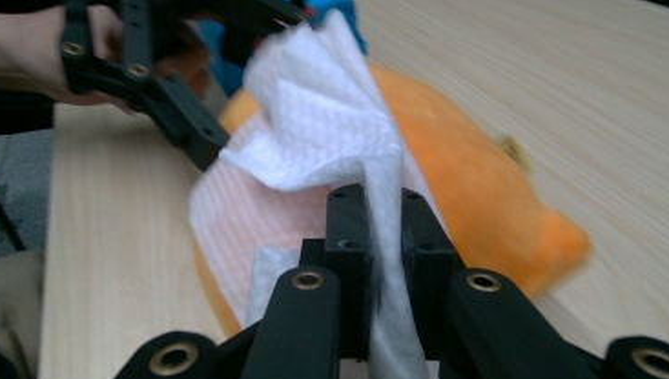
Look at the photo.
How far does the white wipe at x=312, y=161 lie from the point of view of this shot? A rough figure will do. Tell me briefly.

10 centimetres.

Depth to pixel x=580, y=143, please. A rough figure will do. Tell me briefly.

I'd say 26 centimetres.

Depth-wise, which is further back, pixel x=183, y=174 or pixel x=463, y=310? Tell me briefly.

Farther: pixel x=183, y=174

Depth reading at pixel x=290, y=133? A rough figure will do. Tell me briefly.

Its depth is about 10 centimetres.

